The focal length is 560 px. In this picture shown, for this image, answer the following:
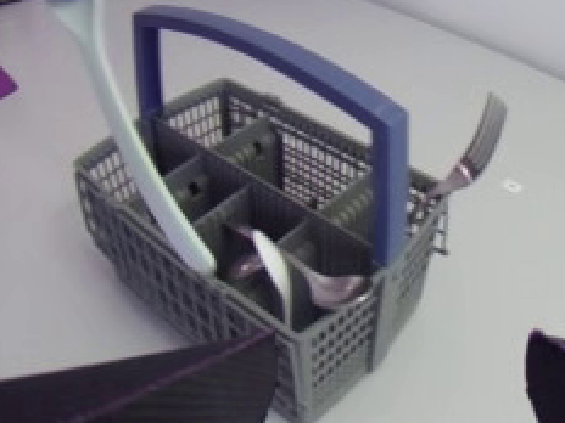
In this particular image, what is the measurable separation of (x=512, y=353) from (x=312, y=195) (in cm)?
19.7

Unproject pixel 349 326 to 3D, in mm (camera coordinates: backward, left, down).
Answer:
(-308, -37, 66)

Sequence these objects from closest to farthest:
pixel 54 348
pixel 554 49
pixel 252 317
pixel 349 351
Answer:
pixel 252 317 → pixel 349 351 → pixel 54 348 → pixel 554 49

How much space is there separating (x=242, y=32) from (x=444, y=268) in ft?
0.870

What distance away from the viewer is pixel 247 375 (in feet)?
0.323

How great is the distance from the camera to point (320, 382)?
12.40 inches

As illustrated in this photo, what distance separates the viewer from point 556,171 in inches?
20.96

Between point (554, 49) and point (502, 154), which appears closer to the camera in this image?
point (502, 154)

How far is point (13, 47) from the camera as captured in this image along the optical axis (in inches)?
31.81

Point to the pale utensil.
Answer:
[125, 142]

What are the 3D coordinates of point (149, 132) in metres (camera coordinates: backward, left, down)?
(-0.416, 0.103, -0.059)

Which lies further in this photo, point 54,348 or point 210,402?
point 54,348

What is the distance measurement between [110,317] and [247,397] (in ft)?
1.166

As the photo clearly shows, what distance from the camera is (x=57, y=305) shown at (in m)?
0.433

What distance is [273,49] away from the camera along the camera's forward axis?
10.74 inches

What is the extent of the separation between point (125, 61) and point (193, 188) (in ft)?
1.368

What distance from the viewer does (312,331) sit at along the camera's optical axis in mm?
271

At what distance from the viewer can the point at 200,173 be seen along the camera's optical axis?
0.394m
